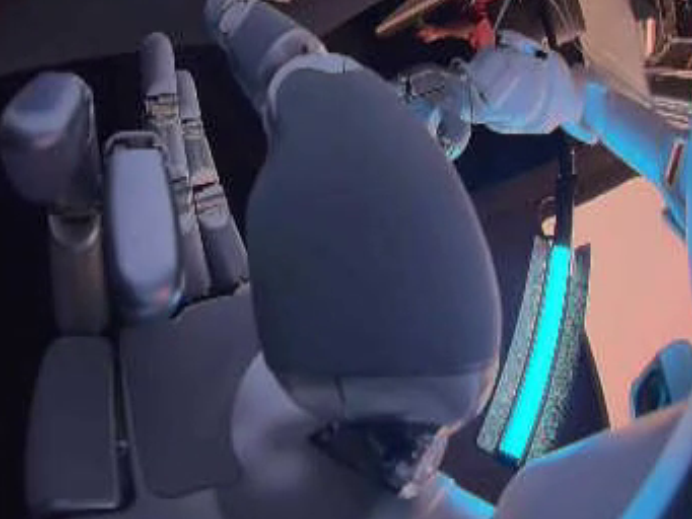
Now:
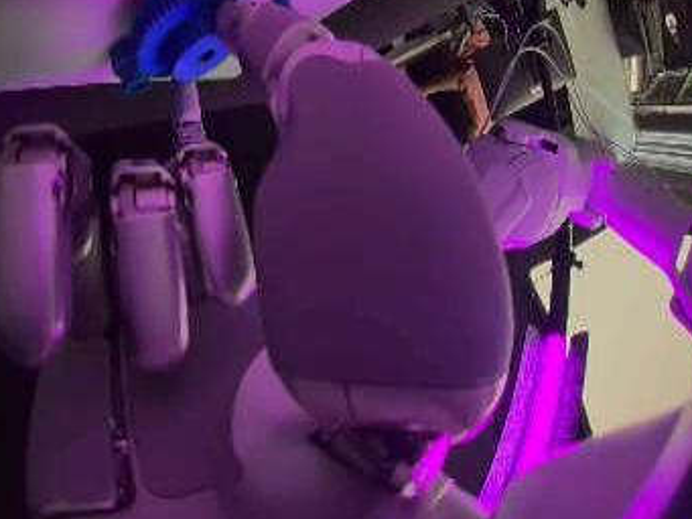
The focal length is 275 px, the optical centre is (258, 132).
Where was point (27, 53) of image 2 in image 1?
out of view
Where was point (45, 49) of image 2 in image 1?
out of view
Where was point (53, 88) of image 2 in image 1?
out of view
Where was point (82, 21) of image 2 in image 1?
out of view
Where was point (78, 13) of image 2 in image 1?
out of view
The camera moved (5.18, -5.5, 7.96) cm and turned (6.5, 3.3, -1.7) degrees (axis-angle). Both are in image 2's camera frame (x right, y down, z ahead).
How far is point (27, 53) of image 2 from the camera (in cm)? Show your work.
Same point in image 1: out of view, so can't triangulate
Estimated depth ≈ 9.8 cm
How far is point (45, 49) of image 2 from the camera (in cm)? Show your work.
Same point in image 1: out of view, so can't triangulate
Estimated depth ≈ 10.4 cm
